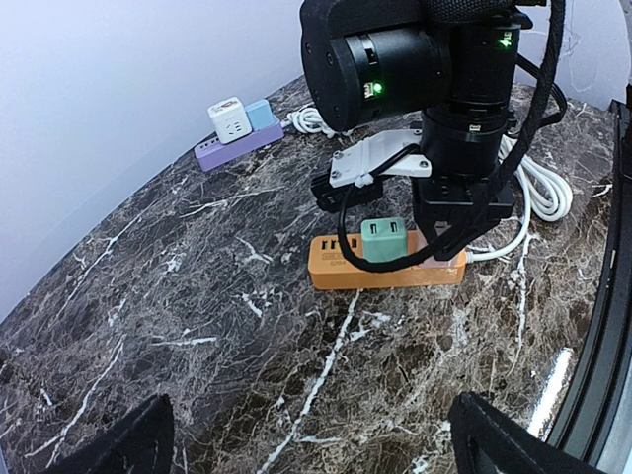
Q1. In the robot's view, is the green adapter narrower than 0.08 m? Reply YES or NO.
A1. YES

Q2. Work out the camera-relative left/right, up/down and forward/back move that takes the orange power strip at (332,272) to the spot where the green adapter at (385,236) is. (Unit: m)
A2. Right: 0.043 m, up: 0.034 m, back: 0.041 m

